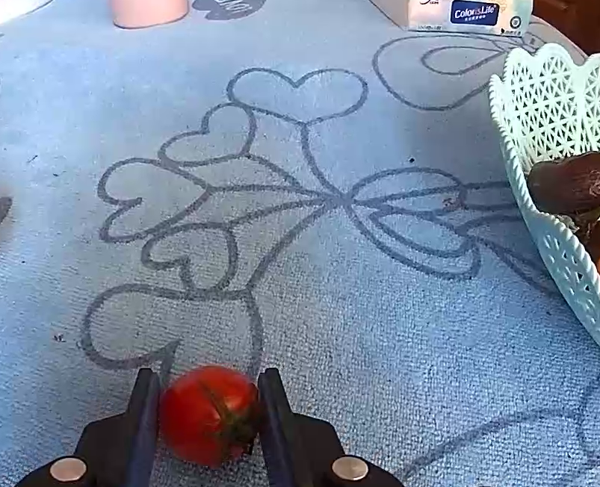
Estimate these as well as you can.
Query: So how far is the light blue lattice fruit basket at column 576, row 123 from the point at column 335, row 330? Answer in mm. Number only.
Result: 183
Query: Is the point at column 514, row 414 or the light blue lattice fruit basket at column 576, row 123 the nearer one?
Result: point at column 514, row 414
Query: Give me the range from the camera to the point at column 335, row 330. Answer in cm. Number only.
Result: 14.7
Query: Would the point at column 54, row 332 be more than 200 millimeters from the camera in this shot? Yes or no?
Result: no
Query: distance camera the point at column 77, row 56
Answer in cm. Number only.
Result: 27.7
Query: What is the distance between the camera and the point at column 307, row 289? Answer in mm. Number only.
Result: 157
